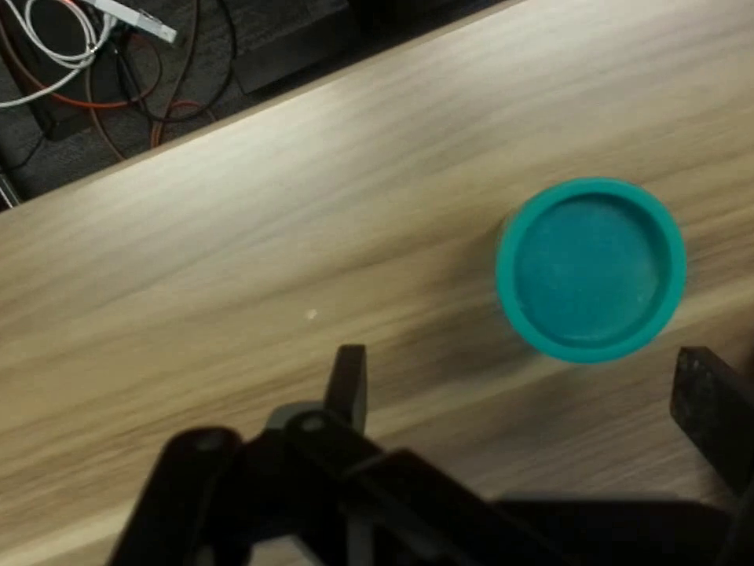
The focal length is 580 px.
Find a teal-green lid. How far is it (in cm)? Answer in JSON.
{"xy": [590, 270], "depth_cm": 16.1}
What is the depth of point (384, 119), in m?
0.20
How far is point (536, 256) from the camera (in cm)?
16.0
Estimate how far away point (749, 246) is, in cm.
20.8
